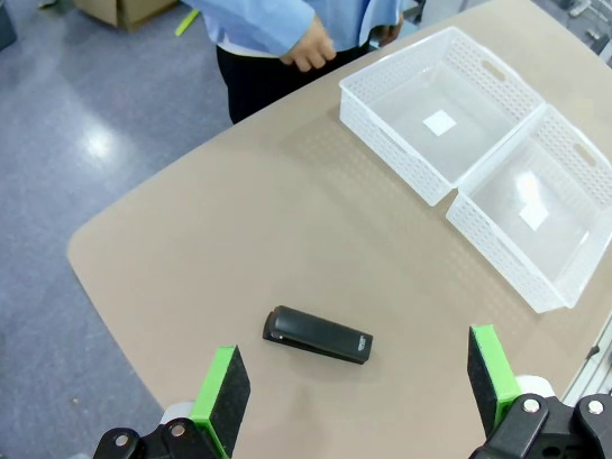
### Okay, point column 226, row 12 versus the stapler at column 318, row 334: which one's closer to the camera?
stapler at column 318, row 334

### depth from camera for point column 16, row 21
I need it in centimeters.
200.4

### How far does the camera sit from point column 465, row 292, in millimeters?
501

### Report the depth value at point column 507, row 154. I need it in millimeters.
585

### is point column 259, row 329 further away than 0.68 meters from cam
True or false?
false

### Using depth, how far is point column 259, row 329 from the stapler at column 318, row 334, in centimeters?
8.0

